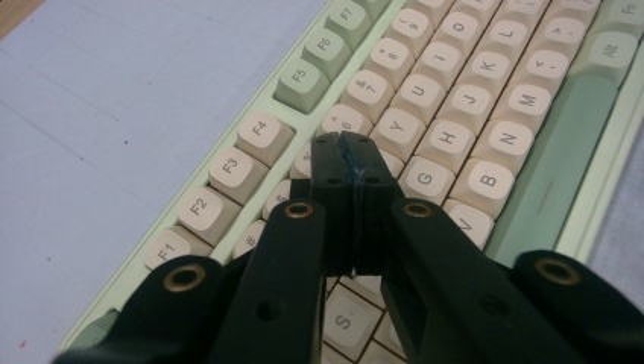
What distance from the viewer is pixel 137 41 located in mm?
226

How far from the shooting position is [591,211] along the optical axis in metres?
0.11

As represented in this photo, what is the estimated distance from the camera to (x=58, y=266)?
0.545ft

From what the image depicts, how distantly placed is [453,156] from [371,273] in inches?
2.28

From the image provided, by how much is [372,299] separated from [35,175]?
0.21 metres

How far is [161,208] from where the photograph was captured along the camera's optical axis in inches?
6.66

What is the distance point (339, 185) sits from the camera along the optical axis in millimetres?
85

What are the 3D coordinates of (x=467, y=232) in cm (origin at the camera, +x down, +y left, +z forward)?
(1.7, -4.8, 11.0)

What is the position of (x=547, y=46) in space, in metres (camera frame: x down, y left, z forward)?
(-0.055, -0.091, 0.133)

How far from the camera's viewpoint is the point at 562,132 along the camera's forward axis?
11.9cm

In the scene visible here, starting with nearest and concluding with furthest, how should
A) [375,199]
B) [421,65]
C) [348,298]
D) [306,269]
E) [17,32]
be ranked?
[306,269]
[375,199]
[348,298]
[421,65]
[17,32]

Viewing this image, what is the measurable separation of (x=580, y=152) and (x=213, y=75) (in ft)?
0.62

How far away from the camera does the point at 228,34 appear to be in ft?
0.70

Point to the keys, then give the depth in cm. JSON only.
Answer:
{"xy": [395, 126], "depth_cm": 12.8}

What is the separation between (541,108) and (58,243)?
0.23 m

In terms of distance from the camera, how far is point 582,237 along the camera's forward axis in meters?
0.11

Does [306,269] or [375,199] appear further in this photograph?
[375,199]

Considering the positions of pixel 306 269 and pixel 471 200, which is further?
pixel 471 200
